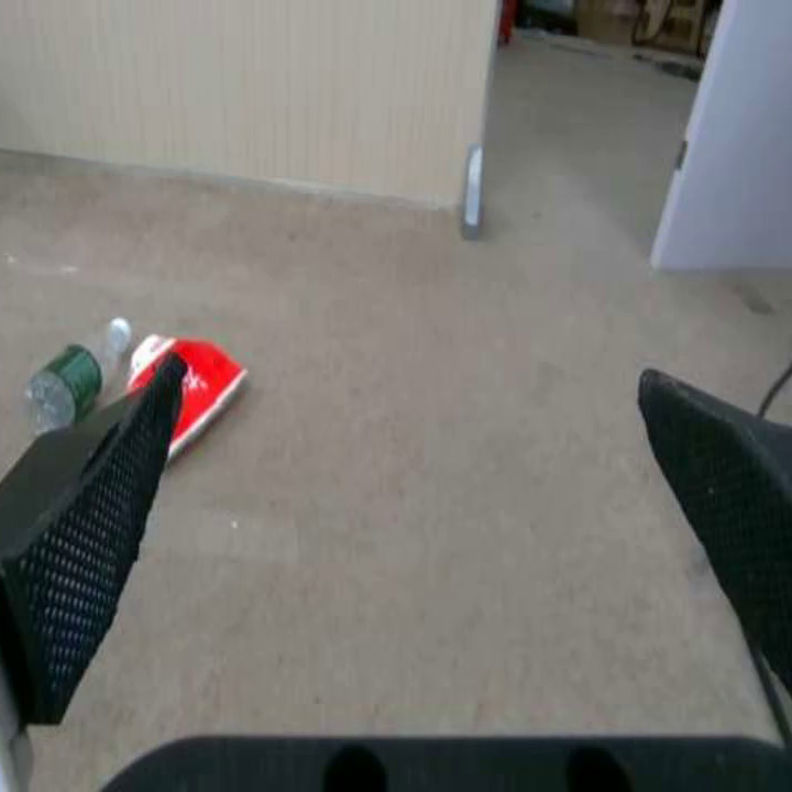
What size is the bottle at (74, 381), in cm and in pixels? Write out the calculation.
Real size ~ 16.2 cm
Edges: (30, 420), (131, 333)
Apparent size = sqrt((131 - 30)**2 + (420 - 333)**2) = 133 px
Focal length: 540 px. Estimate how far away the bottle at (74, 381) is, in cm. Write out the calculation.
Depth = focal length * real size / apparent size = 540 * 16.2 / 133 = 65.8 cm
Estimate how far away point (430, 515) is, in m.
0.606
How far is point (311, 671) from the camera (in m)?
0.470
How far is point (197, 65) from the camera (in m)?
1.159
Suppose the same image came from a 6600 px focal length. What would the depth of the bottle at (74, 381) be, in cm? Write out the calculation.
Depth = focal length * real size / apparent size = 6600 * 16.2 / 133 = 803.9 cm
